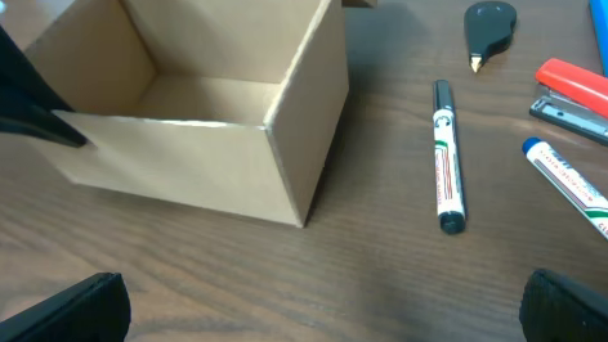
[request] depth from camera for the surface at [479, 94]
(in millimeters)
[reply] 329 millimeters
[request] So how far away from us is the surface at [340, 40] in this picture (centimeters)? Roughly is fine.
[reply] 29 centimeters
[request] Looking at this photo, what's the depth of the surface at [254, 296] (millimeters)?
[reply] 252 millimeters
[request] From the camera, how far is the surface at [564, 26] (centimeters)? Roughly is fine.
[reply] 37 centimeters
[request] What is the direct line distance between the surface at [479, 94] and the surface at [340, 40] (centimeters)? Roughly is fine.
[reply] 13 centimeters
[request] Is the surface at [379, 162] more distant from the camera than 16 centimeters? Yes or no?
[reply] Yes
